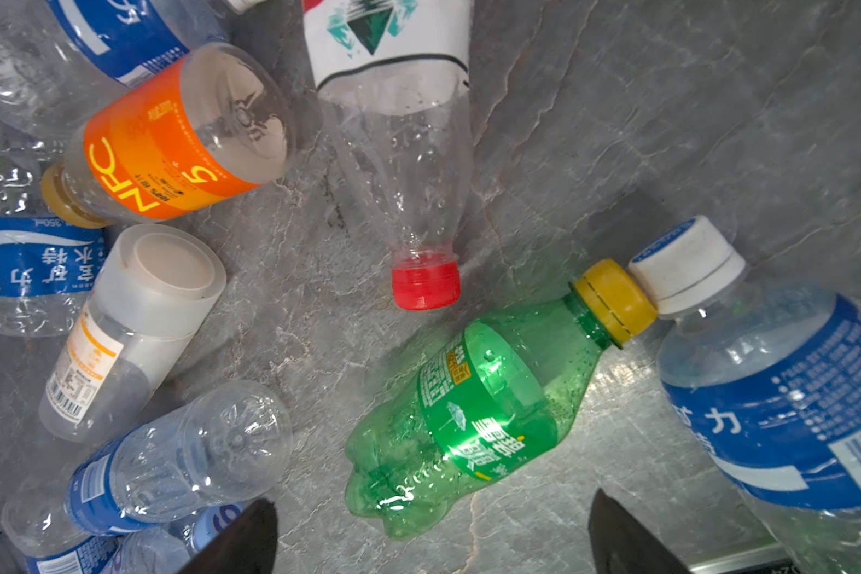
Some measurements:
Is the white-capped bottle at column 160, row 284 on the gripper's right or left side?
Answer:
left
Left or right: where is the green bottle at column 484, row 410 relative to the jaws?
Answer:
right
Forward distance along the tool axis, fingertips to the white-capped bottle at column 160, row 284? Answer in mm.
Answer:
approximately 126 mm
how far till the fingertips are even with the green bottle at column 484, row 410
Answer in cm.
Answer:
approximately 4.9 cm
